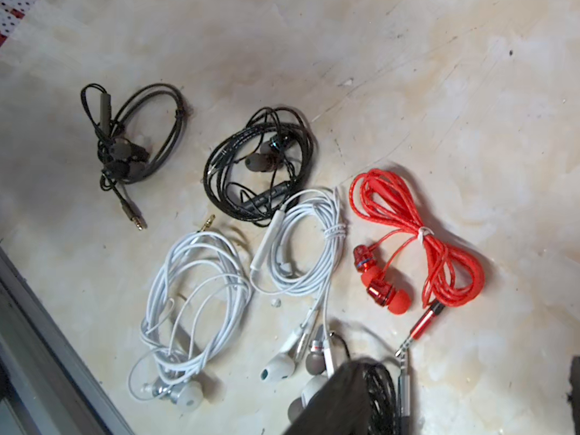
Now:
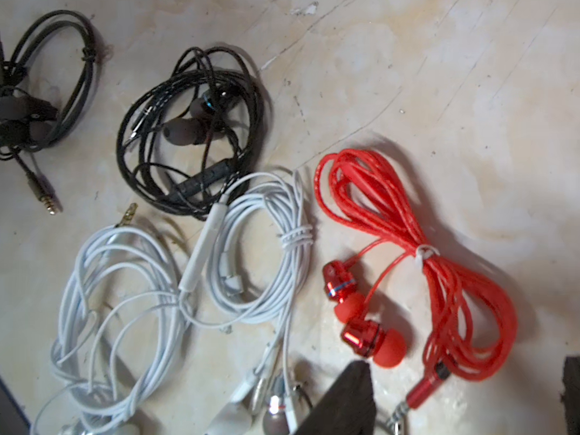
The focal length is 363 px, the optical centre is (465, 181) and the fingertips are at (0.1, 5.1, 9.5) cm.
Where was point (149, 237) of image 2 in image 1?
[223, 238]
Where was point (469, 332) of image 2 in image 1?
[453, 281]
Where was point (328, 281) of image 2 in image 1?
[357, 258]
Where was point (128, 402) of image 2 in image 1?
[200, 359]
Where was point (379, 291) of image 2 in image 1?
[391, 266]
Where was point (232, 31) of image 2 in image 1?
[290, 97]
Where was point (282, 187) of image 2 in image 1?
[325, 200]
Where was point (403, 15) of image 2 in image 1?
[411, 86]
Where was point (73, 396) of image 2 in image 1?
[157, 356]
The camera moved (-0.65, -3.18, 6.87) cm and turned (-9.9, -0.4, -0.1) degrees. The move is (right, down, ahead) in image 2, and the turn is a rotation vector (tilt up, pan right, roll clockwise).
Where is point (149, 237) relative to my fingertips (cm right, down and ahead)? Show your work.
In image 1: (223, 238)
Lens distortion: small
With the camera's turn undone = (223, 238) rotated by (9.9, 0.4, 0.1) degrees = (229, 174)
Parallax in x = 229 - 149 = 80 px
Pixels from centre = 229 - 465 = -236 px
Depth = (focal length * move right - pixels from centre * move ahead) / parallax = (363 * (-0.65) - (-236) * 6.87) / 80 = (-235.95 - (-1621.32)) / 80 = 1385.37 / 80 = 17.3 cm
Right of the camera ≈ -15.1 cm
Down from the camera ≈ 2.5 cm
Offset = (right, down, depth) - fingertips = (-15.1, 2.5, 17.3) - (0.1, 5.1, 9.5) = (-15.2, -2.6, 7.8) cm
Between the fingers? no
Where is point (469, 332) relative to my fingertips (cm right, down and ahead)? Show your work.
In image 1: (453, 281)
Lens distortion: small
With the camera's turn undone = (453, 281) rotated by (9.9, 0.4, 0.1) degrees = (456, 216)
Parallax in y = 216 - 332 = -116 px
Pixels from centre = 216 - 181 = 35 px
Depth = (focal length * move down - pixels from centre * move ahead) / parallax = (363 * (-3.18) - 35 * 6.87) / (-116) = (-1154.34 - 240.45) / (-116) = -1394.79 / (-116) = 12.0 cm
Right of the camera ≈ 0.1 cm
Down from the camera ≈ 4.6 cm
Offset = (right, down, depth) - fingertips = (0.1, 4.6, 12.0) - (0.1, 5.1, 9.5) = (0.0, -0.5, 2.5) cm
Between the fingers? no
